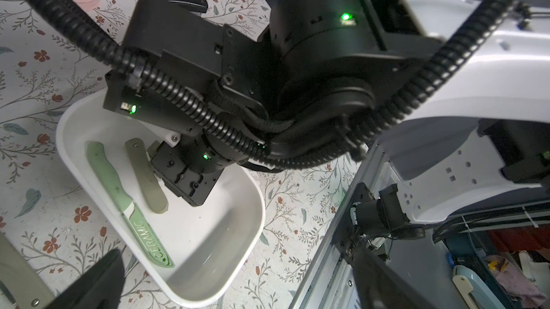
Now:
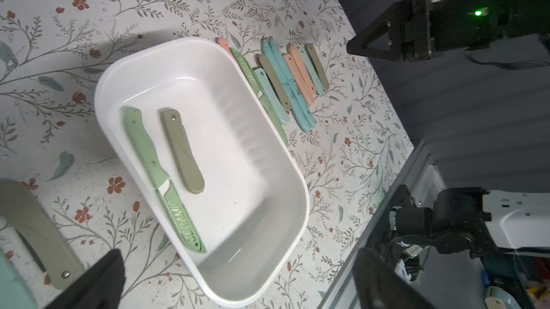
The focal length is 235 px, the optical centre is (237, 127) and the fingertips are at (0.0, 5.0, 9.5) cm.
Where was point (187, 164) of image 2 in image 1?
[150, 187]
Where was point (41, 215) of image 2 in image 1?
[9, 249]
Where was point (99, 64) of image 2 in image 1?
[62, 107]
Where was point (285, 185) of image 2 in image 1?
[244, 195]
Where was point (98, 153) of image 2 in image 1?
[63, 187]
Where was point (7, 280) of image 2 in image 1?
out of view
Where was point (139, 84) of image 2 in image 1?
[101, 119]
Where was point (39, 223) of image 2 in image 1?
[7, 258]
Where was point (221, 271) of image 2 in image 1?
[190, 282]
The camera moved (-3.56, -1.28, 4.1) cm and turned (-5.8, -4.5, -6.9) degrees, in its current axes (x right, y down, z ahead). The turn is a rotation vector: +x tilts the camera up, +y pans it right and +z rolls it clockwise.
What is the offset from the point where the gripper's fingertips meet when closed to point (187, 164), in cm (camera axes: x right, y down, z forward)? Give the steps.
In image 1: (150, 187)
Lens distortion: small
Corrected for the turn = (150, 187) rotated by (5.8, 4.5, 6.9) degrees = (167, 152)
Disparity in x = 167 - 187 = -20 px
Pixels from centre = 167 - 237 = -70 px
Depth = (focal length * move right - pixels from centre * move ahead) / disparity = (235 * (-3.56) - (-70) * 4.1) / (-20) = (-836.6 - (-287)) / (-20) = -549.6 / (-20) = 27.5 cm
Right of the camera ≈ -5.8 cm
Down from the camera ≈ 4.1 cm
Offset = (right, down, depth) - fingertips = (-5.8, 4.1, 27.5) - (0.0, 5.0, 9.5) = (-5.8, -0.9, 18.0) cm
Between the fingers? no
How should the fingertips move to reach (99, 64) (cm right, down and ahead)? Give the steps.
In image 1: (62, 107)
Lens distortion: small
Corrected for the turn = (62, 107) rotated by (5.8, 4.5, 6.9) degrees = (91, 65)
Disparity in x = 91 - 99 = -8 px, too small to triangulate
Depth by eye ≈ 26.6 cm
Right of the camera ≈ -15.7 cm
Down from the camera ≈ -6.7 cm
Offset = (right, down, depth) - fingertips = (-15.7, -6.7, 26.6) - (0.0, 5.0, 9.5) = (-15.7, -11.7, 17.1) cm
Between the fingers? no
